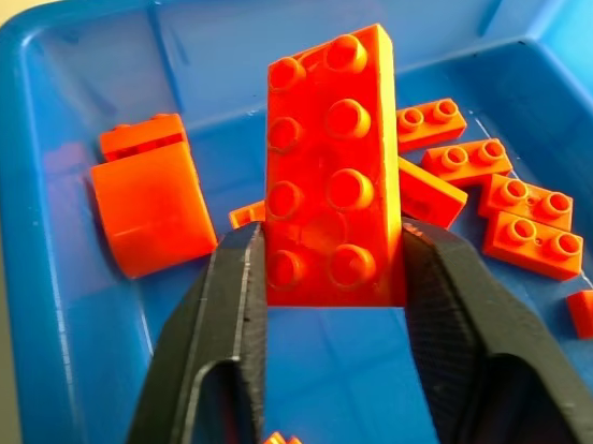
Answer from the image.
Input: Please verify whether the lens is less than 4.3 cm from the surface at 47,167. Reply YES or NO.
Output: NO
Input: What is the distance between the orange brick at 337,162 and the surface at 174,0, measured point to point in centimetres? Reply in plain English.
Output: The straight-line distance between the orange brick at 337,162 and the surface at 174,0 is 7.8 cm.
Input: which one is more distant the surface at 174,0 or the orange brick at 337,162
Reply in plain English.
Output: Measured from the camera, the farther of the surface at 174,0 and the orange brick at 337,162 is the surface at 174,0.
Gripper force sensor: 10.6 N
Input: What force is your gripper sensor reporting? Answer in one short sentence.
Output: The gripper force sensor reads 10.6 N.
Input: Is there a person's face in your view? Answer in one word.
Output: No
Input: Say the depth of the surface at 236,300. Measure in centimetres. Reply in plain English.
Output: The surface at 236,300 appears at a camera distance of 6.6 cm.
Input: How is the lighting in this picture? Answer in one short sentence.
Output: The scene is brightly lit, and the colours look strongly saturated.
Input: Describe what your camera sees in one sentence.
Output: A dark gripper is holding an orange-red toy brick with eight studs above a blue container with more orange-red bricks scattered in it.
